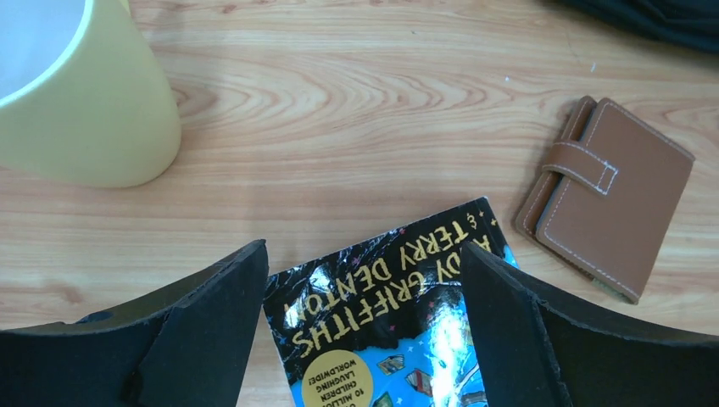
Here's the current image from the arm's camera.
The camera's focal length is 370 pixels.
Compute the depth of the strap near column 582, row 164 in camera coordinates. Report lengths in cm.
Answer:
Roughly 20.6 centimetres.
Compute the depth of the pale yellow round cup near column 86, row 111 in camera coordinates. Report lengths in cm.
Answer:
Roughly 12.8 centimetres.
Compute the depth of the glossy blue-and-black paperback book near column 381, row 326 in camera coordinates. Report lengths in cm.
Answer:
Roughly 17.5 centimetres.
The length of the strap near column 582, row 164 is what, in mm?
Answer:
About 39 millimetres, I think.
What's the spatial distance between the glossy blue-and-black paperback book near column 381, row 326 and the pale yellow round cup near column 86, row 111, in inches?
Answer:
I get 5.8 inches.
